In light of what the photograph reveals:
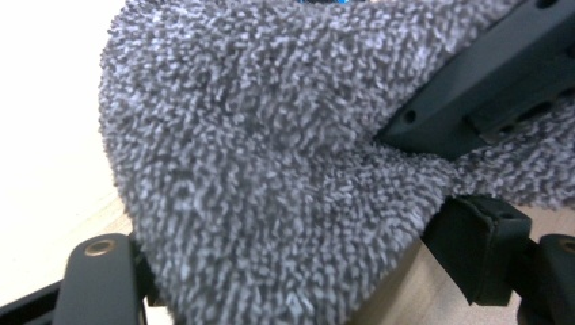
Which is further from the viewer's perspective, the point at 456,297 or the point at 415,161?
the point at 456,297

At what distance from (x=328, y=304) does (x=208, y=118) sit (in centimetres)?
3.9

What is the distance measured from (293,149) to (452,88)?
0.099ft

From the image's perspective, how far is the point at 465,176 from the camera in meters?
0.067

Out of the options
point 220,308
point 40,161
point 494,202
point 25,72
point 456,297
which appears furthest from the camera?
point 25,72

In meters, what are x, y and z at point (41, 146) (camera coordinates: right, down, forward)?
(-0.102, -0.007, 0.120)

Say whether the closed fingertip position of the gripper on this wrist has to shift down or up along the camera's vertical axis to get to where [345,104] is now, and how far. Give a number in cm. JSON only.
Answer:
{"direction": "up", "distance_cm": 1.9}

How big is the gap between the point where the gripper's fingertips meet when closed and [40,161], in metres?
0.109

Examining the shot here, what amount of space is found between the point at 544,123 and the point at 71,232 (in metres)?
0.140

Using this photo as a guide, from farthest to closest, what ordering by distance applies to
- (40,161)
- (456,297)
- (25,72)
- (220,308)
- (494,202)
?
(25,72)
(40,161)
(456,297)
(494,202)
(220,308)

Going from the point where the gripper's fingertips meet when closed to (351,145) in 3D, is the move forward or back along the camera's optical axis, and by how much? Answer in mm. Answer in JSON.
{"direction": "back", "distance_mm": 52}

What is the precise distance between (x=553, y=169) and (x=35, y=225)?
6.05 inches

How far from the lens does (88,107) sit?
0.429 ft

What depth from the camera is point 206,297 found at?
45mm

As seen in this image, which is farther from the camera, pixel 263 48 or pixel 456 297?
pixel 456 297

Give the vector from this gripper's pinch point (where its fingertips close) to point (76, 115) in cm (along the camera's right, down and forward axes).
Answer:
(-10.3, -2.8, 1.5)

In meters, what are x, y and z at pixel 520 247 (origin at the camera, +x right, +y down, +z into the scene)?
(0.051, 0.019, 0.064)

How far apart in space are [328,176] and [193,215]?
0.028 metres

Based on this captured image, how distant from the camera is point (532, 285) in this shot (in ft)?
0.197

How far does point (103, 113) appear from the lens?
0.196 ft

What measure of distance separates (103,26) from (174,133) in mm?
153

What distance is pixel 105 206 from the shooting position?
0.354 feet

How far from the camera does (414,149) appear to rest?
2.54 inches

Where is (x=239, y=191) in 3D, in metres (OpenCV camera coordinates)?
(-0.008, 0.005, 0.051)

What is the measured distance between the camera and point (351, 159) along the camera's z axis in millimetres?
63

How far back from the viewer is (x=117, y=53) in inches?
2.43
